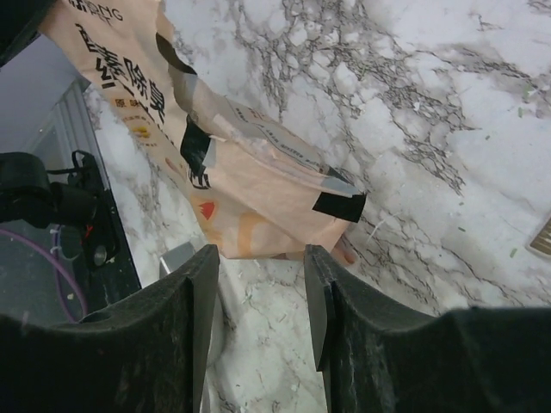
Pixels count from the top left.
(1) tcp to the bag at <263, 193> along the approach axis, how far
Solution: 54 millimeters.
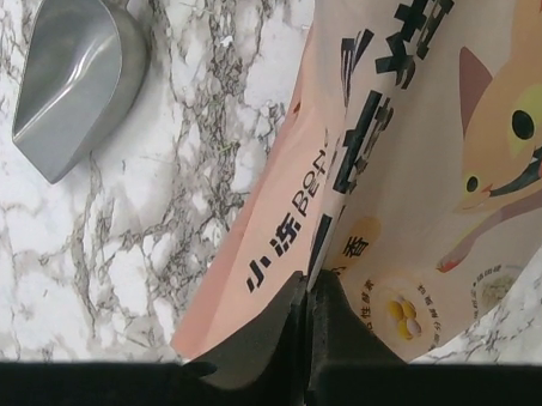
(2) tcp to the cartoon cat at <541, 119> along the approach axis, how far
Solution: 45 millimeters.
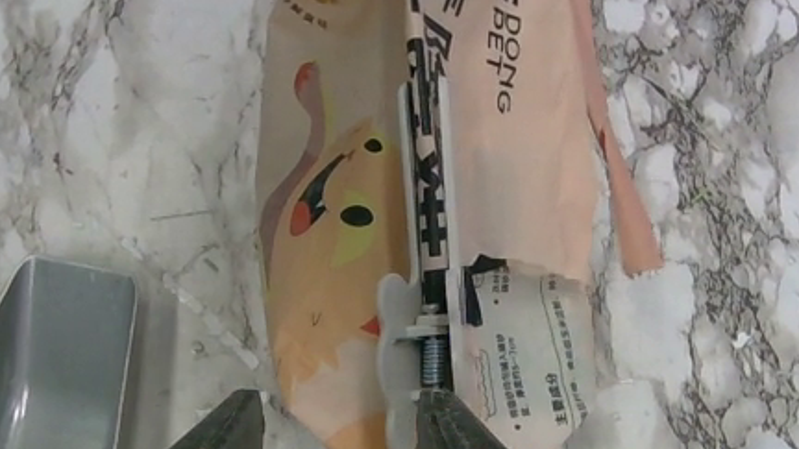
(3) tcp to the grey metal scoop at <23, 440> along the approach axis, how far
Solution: 87 millimeters.
